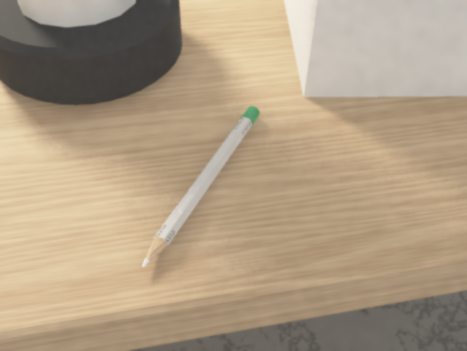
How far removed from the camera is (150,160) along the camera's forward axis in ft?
0.79

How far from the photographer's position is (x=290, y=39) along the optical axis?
1.041 ft

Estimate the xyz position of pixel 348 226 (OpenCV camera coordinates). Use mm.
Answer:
(49, 22, 217)

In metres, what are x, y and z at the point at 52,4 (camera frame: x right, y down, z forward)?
(-0.089, -0.083, 0.249)

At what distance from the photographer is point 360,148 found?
250 millimetres

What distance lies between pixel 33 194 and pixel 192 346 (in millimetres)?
829

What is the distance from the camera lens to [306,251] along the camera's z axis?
0.682 ft

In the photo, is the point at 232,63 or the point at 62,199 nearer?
the point at 62,199

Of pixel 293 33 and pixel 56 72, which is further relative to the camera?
pixel 293 33

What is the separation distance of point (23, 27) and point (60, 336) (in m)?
0.15

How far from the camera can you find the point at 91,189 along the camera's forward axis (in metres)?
0.23

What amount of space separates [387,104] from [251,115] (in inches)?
3.04

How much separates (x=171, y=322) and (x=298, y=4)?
0.19 m

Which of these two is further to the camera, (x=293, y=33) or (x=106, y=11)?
(x=293, y=33)

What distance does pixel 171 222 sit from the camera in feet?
0.68

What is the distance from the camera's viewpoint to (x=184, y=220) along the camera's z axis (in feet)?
0.70

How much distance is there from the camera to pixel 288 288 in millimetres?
197

